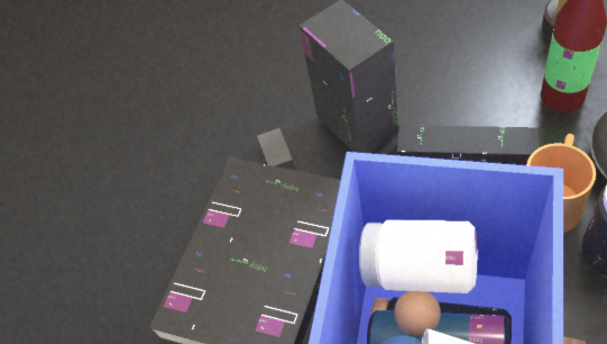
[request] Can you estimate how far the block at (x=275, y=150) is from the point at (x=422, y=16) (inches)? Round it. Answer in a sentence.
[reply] I'd say 13 in.
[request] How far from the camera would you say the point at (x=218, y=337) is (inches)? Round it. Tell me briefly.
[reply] Somewhere near 31 in.
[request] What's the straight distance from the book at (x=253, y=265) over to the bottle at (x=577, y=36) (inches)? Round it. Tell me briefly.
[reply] Close to 18 in.
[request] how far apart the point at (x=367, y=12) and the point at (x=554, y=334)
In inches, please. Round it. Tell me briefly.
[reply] Looks like 26 in.
